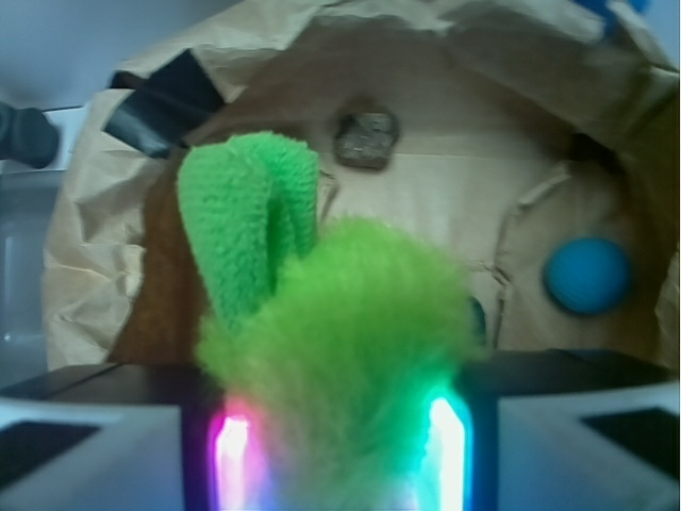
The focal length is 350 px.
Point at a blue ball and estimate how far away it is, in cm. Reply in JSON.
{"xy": [586, 276], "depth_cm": 17.2}
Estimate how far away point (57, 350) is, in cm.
10.5
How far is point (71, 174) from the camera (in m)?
0.11
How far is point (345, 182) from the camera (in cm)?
21.2
